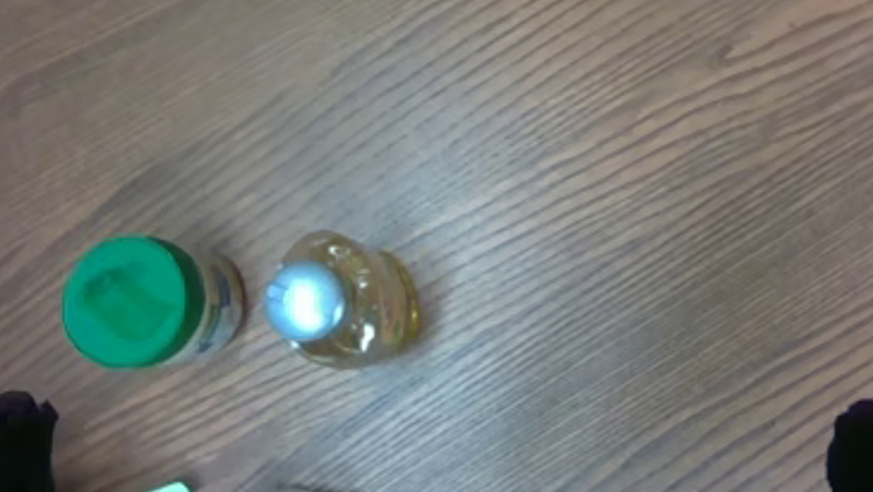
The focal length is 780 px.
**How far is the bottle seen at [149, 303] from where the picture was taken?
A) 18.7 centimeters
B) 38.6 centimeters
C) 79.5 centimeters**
B) 38.6 centimeters

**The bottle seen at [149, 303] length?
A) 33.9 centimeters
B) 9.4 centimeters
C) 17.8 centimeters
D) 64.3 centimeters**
B) 9.4 centimeters

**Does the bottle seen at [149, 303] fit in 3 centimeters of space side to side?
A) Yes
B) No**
B) No

